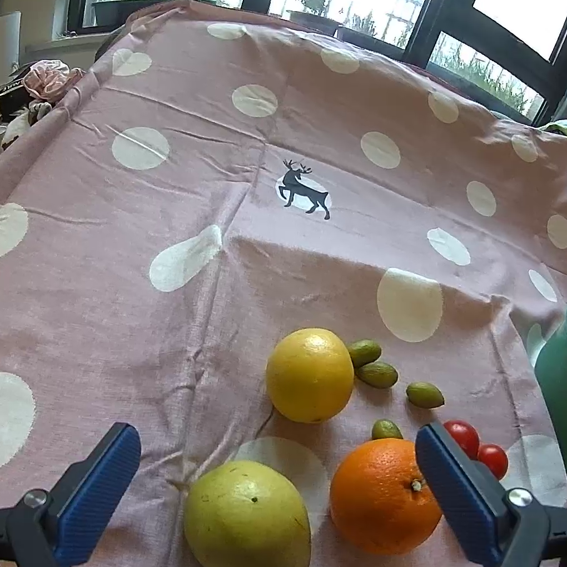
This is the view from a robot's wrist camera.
1. Would the left arm have the shorter reach to the orange seen at [385, 510], if arms stood at the photo's left and right edges?
No.
2. A person stands in front of the camera, facing it. Which of their hands, left or right, is nearer to the orange seen at [385, 510]?
Left.
3. If a waterline drawn on the image rose steadily from its bottom edge, which of the yellow fruit seen at [311, 366] or the orange seen at [385, 510] would it reach last?
The yellow fruit.
